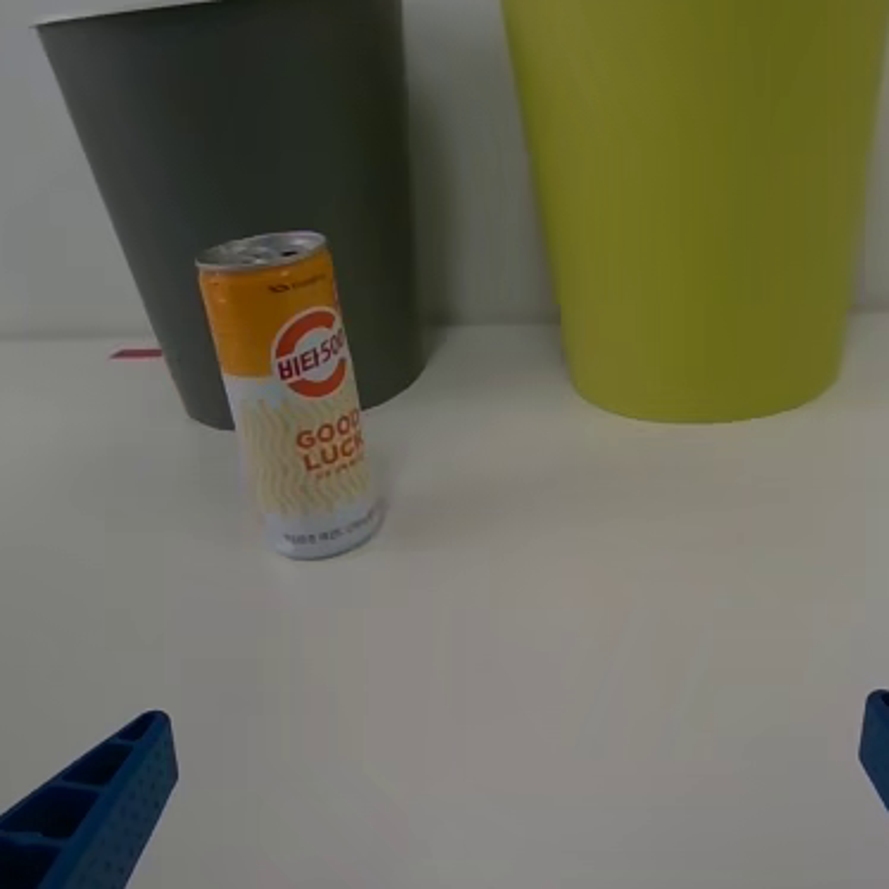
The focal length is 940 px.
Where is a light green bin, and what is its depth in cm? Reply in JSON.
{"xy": [702, 167], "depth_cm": 43.3}
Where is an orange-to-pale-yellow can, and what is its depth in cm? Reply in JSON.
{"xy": [298, 391], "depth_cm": 37.3}
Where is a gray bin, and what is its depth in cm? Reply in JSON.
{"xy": [248, 191], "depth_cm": 48.5}
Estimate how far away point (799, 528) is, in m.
0.398
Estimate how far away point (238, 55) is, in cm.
44.9
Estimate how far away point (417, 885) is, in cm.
25.5
